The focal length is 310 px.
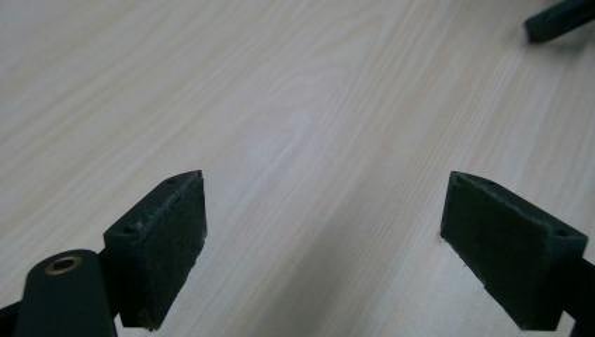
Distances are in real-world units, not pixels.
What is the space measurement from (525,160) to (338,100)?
0.383 ft

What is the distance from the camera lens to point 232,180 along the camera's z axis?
0.17 metres

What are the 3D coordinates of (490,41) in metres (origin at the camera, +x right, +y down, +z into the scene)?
(0.142, -0.094, 0.223)

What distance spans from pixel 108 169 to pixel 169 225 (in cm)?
12.7

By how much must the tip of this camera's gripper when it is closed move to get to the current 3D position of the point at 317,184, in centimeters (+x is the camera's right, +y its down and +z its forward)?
(0.2, 0.1, 5.8)

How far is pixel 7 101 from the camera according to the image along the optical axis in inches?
7.77

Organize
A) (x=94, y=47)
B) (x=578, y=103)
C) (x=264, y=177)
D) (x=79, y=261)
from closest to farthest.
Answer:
(x=79, y=261), (x=264, y=177), (x=578, y=103), (x=94, y=47)

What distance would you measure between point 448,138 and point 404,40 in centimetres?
8.6

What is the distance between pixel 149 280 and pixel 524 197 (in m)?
0.19

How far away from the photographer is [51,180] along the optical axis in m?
0.17

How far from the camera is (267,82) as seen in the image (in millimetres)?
204

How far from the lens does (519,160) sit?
0.18 m

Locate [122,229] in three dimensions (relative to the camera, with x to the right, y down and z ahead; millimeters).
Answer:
(-38, 13, 65)

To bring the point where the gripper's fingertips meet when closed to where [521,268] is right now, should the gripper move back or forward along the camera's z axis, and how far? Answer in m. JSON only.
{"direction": "back", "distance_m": 0.043}

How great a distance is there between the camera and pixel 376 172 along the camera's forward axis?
0.574ft

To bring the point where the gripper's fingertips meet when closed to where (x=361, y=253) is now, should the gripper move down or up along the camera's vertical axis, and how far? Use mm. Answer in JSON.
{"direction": "down", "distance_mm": 36}

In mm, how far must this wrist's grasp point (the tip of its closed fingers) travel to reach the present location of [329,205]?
55

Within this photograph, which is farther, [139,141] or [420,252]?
[139,141]

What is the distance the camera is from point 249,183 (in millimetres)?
172

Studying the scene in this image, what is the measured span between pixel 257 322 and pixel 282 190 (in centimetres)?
6.7

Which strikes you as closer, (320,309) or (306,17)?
(320,309)

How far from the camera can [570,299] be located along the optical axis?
0.216ft

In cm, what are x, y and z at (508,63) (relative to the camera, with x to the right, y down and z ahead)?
(14.9, -7.4, 21.3)

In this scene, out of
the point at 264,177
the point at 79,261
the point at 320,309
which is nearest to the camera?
the point at 79,261

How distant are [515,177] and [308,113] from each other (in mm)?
127

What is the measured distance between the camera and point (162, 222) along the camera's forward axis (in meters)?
0.07

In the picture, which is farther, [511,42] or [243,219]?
[511,42]
